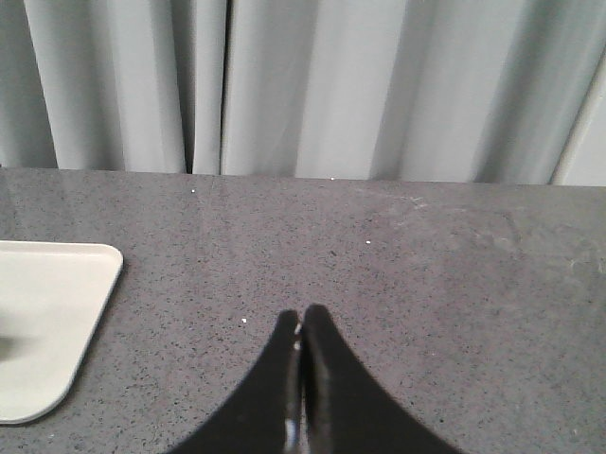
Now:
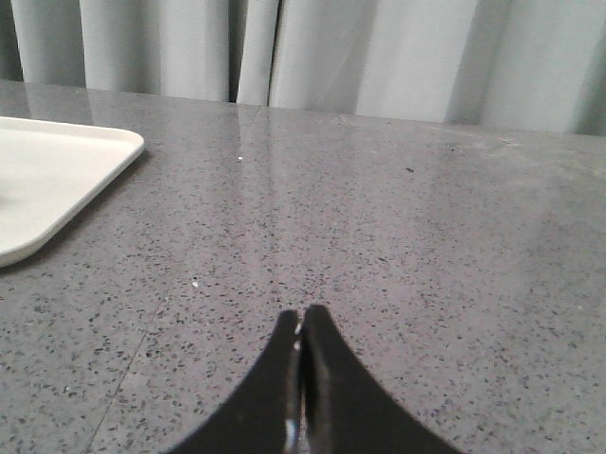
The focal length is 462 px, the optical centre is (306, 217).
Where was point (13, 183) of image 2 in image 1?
[29, 318]
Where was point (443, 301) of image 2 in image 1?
hidden
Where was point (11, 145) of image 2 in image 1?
[15, 268]
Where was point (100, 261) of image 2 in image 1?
[110, 395]
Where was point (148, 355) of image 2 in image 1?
out of view
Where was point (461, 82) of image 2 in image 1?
[380, 148]
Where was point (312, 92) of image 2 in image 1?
[257, 160]
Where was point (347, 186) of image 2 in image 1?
[284, 281]
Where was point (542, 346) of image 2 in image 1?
hidden
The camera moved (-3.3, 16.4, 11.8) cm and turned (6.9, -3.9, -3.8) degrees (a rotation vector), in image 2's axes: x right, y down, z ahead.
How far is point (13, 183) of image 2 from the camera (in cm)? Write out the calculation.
Match in image 1: (29, 318)
Lens distortion: small
Without the rotation = (29, 318) rotated by (-6.9, 3.9, 3.8) degrees = (55, 355)
Disparity in y = 355 - 183 = 172 px
Pixels from centre = 355 - 217 = 138 px
Depth = (focal length * move down - pixels from centre * move ahead) / disparity = (462 * 16.4 - 138 * 11.8) / 172 = (7576.8 - 1628.4) / 172 = 5948.4 / 172 = 34.6 cm
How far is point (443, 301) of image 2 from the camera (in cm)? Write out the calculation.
Match in image 1: hidden, so can't triangulate
Depth: about 26.6 cm
